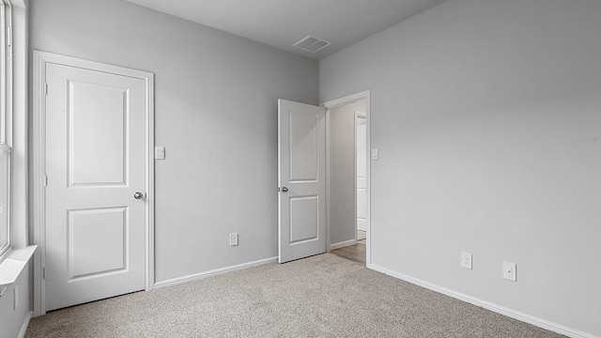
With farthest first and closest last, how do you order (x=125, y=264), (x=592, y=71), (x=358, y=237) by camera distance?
(x=358, y=237), (x=125, y=264), (x=592, y=71)

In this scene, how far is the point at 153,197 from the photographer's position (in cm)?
273

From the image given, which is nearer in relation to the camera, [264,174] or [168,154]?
[168,154]

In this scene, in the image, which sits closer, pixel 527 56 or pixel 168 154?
pixel 527 56

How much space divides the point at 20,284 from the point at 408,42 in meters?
3.69

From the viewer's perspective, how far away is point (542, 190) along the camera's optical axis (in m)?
2.10

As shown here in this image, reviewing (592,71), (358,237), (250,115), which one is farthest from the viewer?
(358,237)

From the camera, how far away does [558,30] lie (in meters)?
2.03

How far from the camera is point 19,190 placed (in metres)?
2.12

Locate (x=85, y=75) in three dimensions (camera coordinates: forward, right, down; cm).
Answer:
(243, -177, -77)

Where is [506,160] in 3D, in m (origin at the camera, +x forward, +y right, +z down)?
(2.28, 1.59, -0.07)

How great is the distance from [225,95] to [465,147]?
2402mm

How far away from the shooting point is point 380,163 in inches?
128

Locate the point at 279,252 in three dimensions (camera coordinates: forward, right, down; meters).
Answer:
(3.47, -0.25, 0.98)

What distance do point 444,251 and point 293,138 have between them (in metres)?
2.02

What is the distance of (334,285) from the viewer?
2807 millimetres

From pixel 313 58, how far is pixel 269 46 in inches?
27.3

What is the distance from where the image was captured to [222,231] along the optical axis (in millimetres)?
3168

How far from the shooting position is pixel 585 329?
1.92 meters

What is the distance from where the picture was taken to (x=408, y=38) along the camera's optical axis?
9.70 feet

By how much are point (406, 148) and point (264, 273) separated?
6.47ft

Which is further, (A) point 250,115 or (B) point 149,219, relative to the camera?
(A) point 250,115

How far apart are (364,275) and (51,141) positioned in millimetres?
3036
